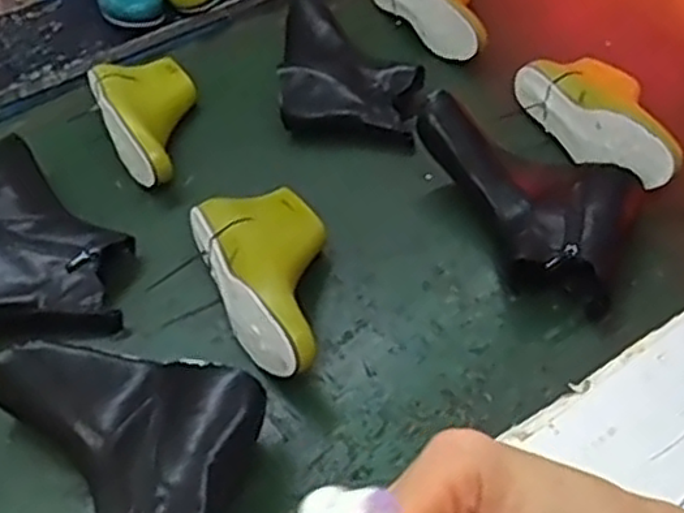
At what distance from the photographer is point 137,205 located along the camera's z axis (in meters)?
0.913

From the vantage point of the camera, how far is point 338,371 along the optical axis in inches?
28.30

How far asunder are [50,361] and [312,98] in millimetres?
407

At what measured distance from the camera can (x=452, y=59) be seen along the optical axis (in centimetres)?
102.1

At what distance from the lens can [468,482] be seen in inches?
11.33

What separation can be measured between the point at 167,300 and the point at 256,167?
0.595ft

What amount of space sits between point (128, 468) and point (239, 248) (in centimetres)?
21.9

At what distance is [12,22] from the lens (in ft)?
3.992

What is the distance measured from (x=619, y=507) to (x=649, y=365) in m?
0.379

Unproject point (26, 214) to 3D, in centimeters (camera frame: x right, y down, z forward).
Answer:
(-31.2, -4.3, 85.1)

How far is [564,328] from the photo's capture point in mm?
712

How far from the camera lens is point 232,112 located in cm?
97.6

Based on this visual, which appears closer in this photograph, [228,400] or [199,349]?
[228,400]

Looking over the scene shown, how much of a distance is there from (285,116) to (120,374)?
37.4cm

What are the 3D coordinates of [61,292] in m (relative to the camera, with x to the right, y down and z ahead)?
(-0.259, 0.033, 0.796)

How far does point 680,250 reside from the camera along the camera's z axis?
0.737m

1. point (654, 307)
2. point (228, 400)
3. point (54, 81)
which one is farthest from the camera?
point (54, 81)

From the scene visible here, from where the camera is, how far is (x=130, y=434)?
0.648 metres

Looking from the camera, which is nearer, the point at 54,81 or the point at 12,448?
the point at 12,448

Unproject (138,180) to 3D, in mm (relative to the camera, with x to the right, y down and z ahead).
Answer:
(-223, -84, 932)

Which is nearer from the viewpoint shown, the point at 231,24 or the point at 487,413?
the point at 487,413

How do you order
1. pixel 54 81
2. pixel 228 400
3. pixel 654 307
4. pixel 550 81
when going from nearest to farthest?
pixel 228 400 → pixel 654 307 → pixel 550 81 → pixel 54 81

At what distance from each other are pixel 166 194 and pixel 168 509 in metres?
0.421
